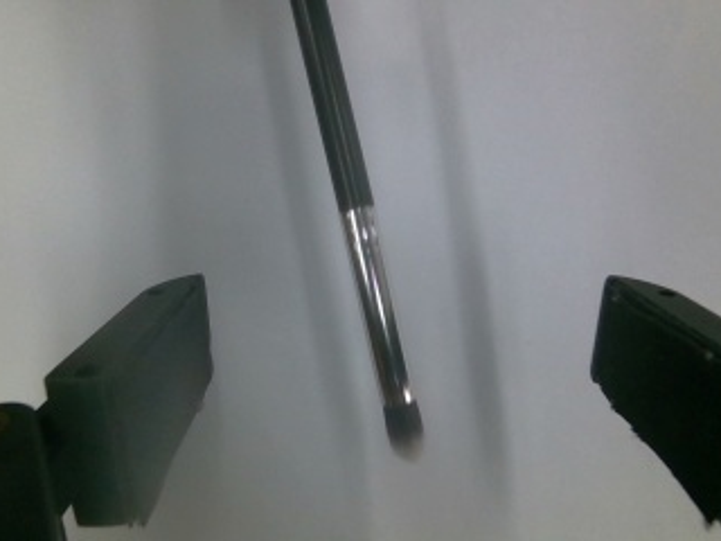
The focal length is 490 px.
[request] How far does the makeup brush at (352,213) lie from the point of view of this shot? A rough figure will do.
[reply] Approximately 15 centimetres.
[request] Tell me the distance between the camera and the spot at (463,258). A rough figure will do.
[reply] Around 15 centimetres.
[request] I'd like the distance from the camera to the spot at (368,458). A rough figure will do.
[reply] The depth is 15 centimetres.
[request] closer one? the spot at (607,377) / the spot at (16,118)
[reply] The spot at (607,377) sits closer.
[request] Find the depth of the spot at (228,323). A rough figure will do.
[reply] That's 15 centimetres.
